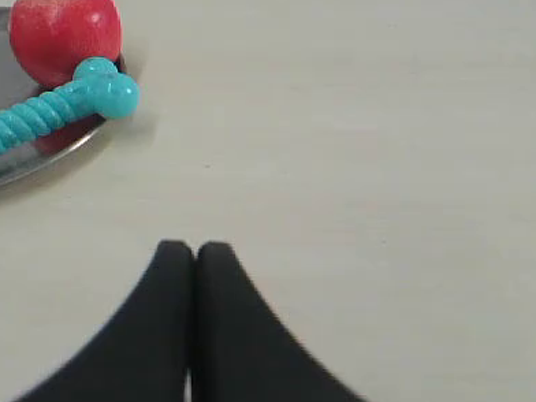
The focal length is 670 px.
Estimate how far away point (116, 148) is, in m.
0.45
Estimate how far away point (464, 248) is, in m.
0.37
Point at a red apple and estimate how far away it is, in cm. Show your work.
Location: (63, 25)
Endpoints: (13, 48), (113, 3)
Apparent size = sqrt((113 - 13)**2 + (48 - 3)**2) = 110 px
Real size ~ 7.9 cm
Depth = focal length * real size / apparent size = 670 * 7.9 / 110 = 48.1 cm
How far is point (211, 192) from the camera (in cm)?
41.0
